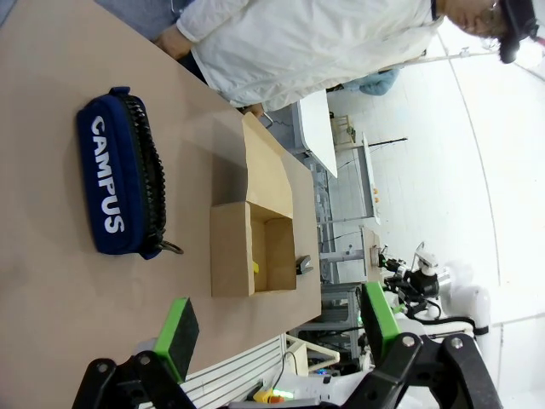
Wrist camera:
Compute the depth of the spot at pixel (267,11) in camera coordinates. (Unit: inches) No need to be exact.
23 in
Verify: the spot at pixel (525,114) has smaller depth from the camera than the spot at pixel (312,118). (Y/N)
N
Could you estimate how far the spot at pixel (316,104) is from the camera, in inches? No need to be exact.
61 in
Is distance camera to the spot at pixel (135,163) smaller than 8.1 in? (Y/N)
N
